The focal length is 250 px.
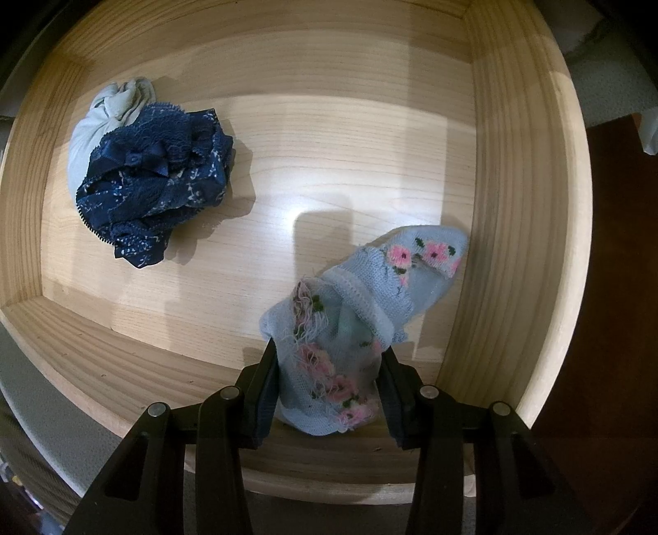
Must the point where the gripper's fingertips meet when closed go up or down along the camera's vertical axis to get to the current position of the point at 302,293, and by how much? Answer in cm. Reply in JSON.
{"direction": "up", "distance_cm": 3.1}

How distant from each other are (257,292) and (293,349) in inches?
1.57

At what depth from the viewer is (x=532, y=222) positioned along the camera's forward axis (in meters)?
0.069

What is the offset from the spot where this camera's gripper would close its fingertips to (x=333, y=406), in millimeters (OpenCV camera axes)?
(1, 11, -43)

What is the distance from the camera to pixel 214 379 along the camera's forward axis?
0.121 metres

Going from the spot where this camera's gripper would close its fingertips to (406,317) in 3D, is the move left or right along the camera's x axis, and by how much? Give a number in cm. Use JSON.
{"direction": "right", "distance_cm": 2.9}

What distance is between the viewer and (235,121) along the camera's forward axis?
10.4 cm

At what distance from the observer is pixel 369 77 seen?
3.78 inches

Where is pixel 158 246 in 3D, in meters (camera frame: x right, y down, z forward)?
(-0.076, -0.015, 0.094)

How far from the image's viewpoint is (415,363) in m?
0.125

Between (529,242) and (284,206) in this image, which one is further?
(284,206)

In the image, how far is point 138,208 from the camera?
0.247 feet

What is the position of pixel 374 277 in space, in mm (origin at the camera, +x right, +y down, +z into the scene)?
(16, -1, 89)

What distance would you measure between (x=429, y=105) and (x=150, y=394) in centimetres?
21.1

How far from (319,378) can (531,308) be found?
0.082m

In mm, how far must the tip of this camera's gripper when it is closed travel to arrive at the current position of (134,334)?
131

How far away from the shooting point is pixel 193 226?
0.376 ft

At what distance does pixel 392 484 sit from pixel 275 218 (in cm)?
13.2

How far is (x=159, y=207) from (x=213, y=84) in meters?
0.083

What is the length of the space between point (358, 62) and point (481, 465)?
0.578ft

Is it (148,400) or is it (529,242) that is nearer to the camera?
(529,242)

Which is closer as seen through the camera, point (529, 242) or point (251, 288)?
point (529, 242)

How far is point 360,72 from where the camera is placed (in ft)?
0.313

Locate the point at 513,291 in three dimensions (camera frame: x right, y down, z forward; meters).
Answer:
(0.072, 0.005, 0.079)

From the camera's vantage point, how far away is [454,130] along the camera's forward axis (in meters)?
0.099
